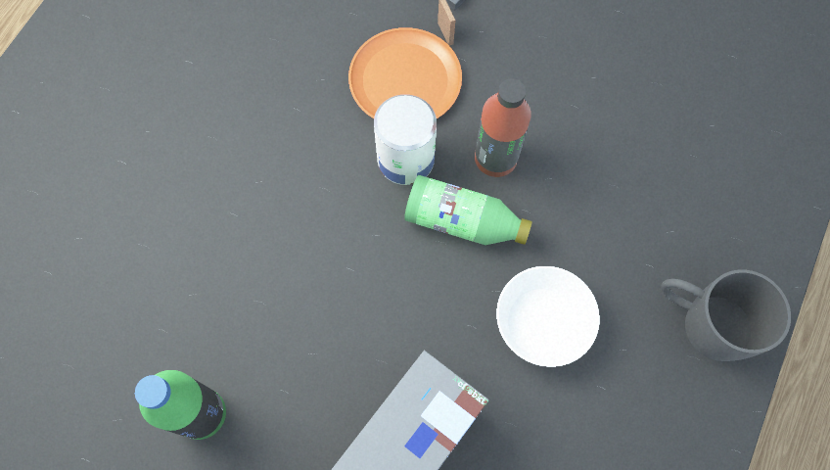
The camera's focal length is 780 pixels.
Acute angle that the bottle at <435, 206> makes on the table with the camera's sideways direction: 18°
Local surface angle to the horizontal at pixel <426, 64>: 0°
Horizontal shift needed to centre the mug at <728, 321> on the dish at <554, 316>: 21.4 centimeters
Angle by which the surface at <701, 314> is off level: 90°
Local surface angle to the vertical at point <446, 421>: 90°
